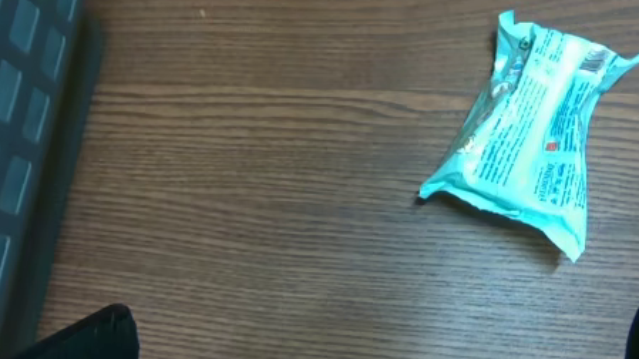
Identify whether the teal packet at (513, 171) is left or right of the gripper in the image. right
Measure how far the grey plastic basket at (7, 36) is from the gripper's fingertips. 21.4 centimetres
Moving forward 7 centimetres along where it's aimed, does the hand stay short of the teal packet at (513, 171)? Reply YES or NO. YES
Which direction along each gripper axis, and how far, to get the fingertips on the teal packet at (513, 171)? right 6.6 centimetres, down 2.6 centimetres and forward 12.6 centimetres
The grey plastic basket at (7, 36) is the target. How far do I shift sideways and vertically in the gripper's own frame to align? left 16.2 centimetres and up 3.6 centimetres
